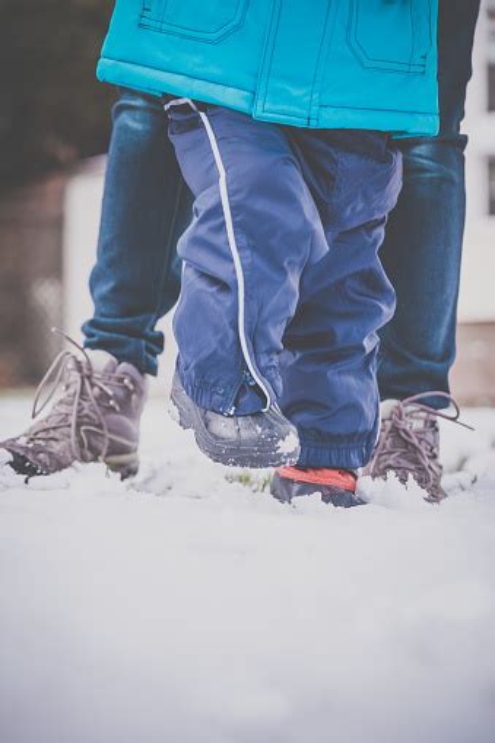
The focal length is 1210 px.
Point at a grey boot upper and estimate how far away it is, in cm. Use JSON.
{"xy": [238, 434], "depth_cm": 123.7}
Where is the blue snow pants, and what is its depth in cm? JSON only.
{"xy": [285, 273], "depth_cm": 124.9}
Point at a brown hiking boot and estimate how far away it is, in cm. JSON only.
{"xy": [412, 443], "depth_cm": 150.8}
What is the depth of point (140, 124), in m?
1.521
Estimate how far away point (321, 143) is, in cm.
129.2
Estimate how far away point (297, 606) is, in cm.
102.0
